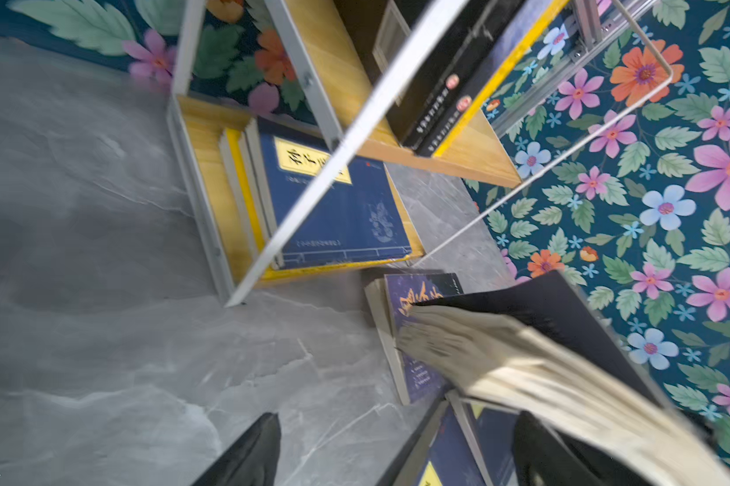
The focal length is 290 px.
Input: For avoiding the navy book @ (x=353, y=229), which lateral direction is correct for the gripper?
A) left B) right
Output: B)
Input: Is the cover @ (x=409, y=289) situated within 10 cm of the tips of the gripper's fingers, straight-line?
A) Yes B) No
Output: B)
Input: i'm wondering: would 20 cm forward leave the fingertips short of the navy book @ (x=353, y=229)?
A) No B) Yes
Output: B)
